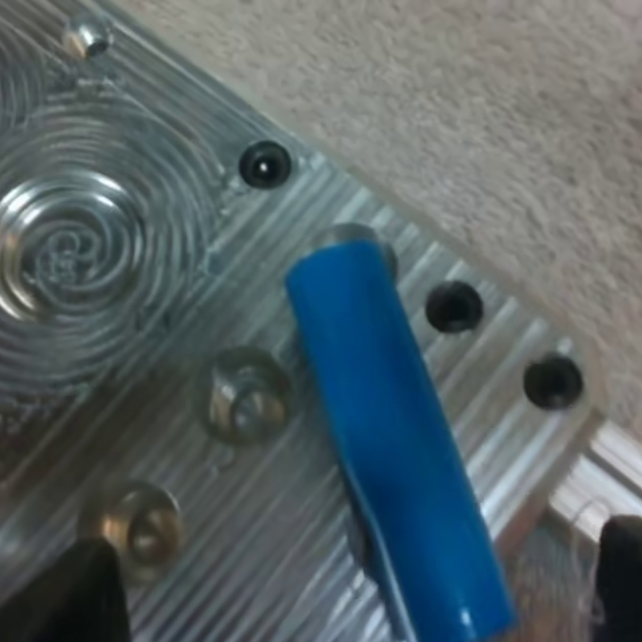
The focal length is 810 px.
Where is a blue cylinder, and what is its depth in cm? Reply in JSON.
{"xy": [400, 460], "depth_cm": 13.0}
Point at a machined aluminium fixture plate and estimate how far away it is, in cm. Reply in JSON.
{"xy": [96, 226], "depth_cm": 15.9}
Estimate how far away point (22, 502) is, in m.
0.14
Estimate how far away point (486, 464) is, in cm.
14.3
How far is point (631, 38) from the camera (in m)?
0.23
